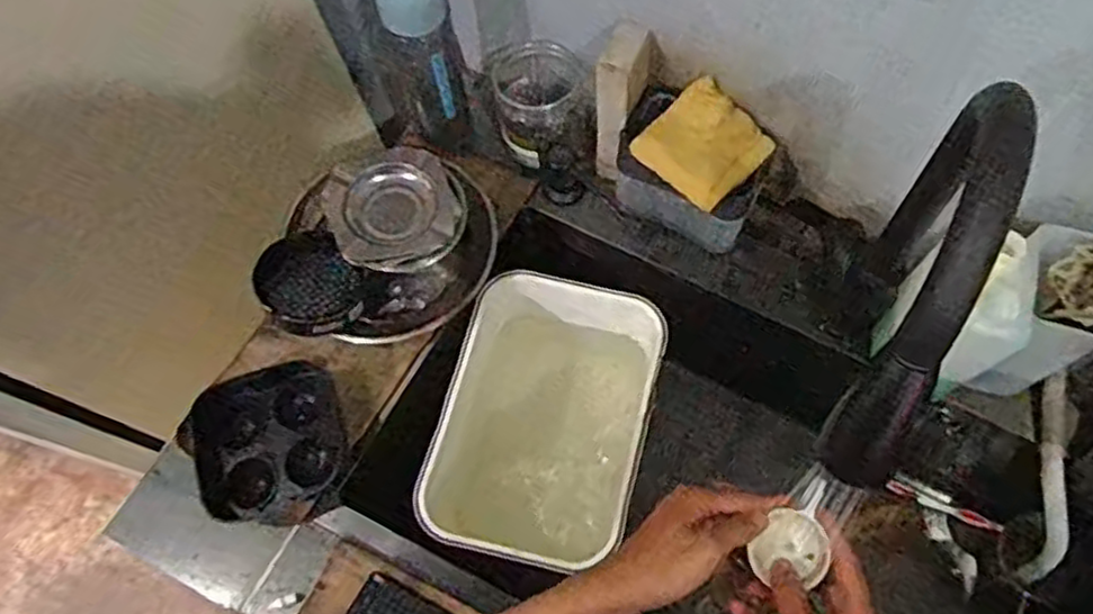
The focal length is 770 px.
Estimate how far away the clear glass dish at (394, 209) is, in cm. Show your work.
Endpoints: (323, 209), (466, 209)
Physical size: about 13.7 cm
Size in the image = 466 - 323 = 143 px
Distance = focal length * physical size / size in the image = 770 * 13.7 / 143 = 73.8 cm
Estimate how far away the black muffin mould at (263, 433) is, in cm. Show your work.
Endpoints: (178, 440), (348, 441)
Physical size: about 15.6 cm
Size in the image = sqrt((348 - 178)^2 + (441 - 440)^2) = 170 px
Distance = focal length * physical size / size in the image = 770 * 15.6 / 170 = 70.7 cm
